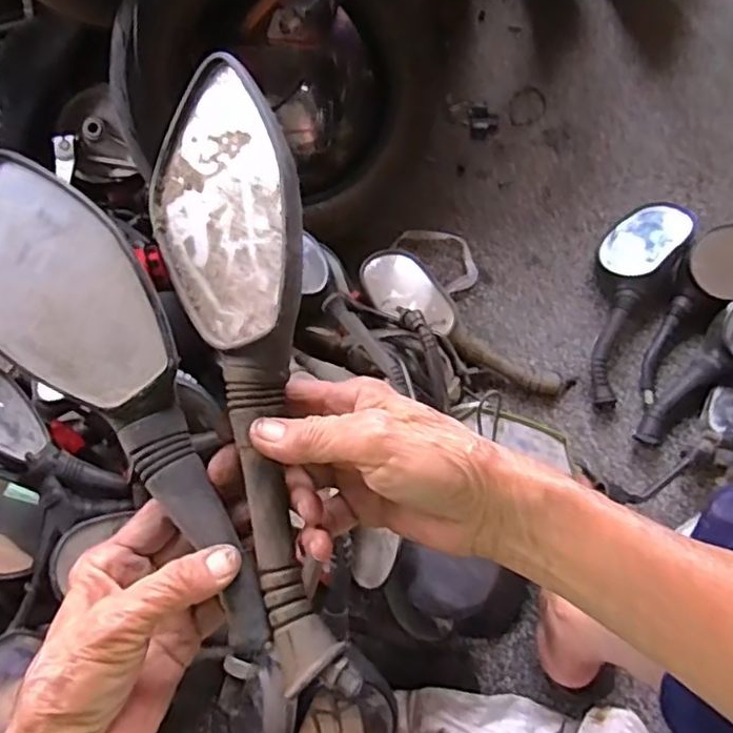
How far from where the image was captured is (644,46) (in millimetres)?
1083

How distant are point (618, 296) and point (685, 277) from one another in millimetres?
90

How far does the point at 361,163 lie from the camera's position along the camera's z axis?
0.831m

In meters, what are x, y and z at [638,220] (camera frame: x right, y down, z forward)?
(0.365, -0.198, 0.898)

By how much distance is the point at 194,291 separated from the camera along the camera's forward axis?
1.068 ft

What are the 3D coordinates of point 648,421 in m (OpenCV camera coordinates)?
(0.330, 0.064, 0.793)

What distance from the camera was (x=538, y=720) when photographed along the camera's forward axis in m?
0.680

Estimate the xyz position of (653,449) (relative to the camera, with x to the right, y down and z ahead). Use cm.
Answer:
(33.7, 9.7, 79.4)

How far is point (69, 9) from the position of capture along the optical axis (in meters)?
0.756

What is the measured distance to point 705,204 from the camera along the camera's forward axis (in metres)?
0.942

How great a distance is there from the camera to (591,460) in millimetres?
791

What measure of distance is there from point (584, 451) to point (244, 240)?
23.61 inches

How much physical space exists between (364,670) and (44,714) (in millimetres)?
413

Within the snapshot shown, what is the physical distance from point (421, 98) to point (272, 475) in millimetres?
641

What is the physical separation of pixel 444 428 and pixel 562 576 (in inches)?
3.08

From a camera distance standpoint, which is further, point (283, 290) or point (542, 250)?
point (542, 250)

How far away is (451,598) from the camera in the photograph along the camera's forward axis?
580 mm

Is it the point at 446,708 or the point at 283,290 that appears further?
the point at 446,708

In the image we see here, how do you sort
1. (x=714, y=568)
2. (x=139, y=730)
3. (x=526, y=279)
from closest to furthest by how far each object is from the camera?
(x=714, y=568), (x=139, y=730), (x=526, y=279)

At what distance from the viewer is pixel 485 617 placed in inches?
27.10

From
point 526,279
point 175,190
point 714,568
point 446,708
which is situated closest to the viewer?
point 714,568

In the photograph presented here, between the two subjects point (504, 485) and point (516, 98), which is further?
point (516, 98)

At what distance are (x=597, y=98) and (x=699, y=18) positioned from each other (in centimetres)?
27.0
